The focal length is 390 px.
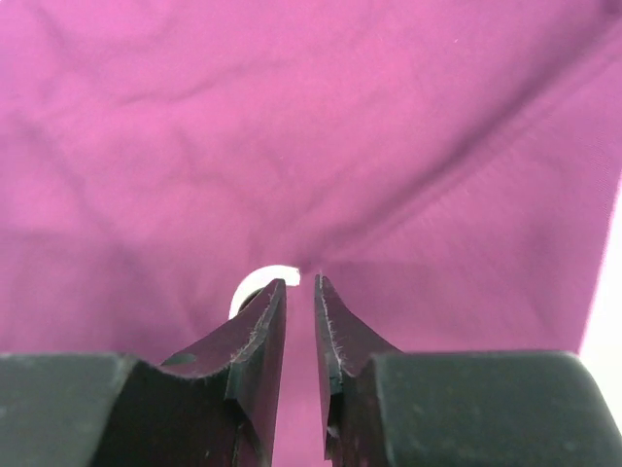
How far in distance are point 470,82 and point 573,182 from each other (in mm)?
72

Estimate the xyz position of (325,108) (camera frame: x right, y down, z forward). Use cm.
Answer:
(0.7, -7.1, 21.4)

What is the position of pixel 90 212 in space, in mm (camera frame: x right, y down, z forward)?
(-151, -16, 260)

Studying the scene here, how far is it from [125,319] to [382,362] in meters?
0.273

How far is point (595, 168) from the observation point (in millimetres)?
188

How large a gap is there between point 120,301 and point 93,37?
171 millimetres

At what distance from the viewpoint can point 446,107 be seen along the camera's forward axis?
0.199m

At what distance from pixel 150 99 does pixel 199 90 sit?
0.114ft

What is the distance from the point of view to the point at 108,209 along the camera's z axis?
256 millimetres

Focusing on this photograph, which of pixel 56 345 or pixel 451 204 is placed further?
pixel 56 345

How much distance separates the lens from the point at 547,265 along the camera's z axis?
0.198 m

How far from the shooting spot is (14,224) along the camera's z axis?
10.88 inches

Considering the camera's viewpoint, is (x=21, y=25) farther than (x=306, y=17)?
Yes

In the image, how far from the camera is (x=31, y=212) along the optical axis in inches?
10.68

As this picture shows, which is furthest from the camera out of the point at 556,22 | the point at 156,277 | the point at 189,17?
the point at 156,277

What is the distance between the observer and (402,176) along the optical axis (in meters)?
0.210

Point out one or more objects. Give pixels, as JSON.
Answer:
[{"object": "small white ring", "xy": [258, 280]}]

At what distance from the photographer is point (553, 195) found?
19.3cm
